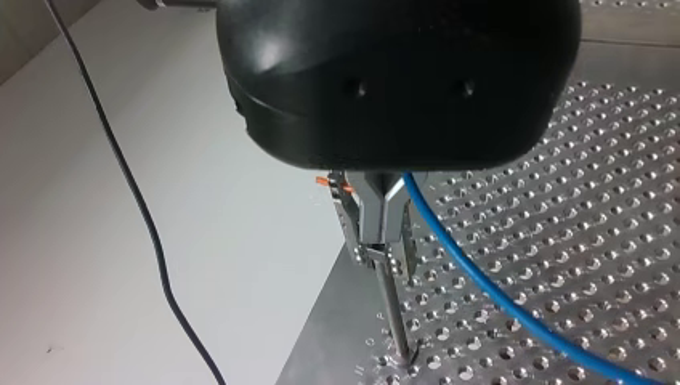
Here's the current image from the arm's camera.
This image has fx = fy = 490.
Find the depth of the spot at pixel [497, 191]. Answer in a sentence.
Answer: The distance between the lens and the spot at pixel [497, 191] is 38.3 cm.
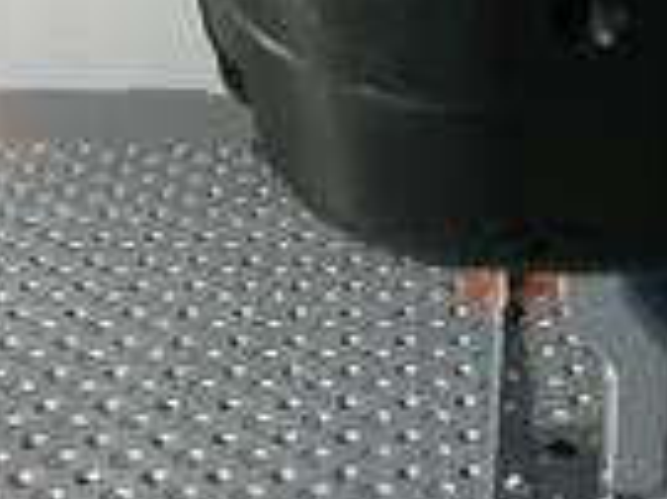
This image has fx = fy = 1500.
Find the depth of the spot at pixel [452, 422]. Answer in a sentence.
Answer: The distance between the lens and the spot at pixel [452, 422] is 50.1 cm.
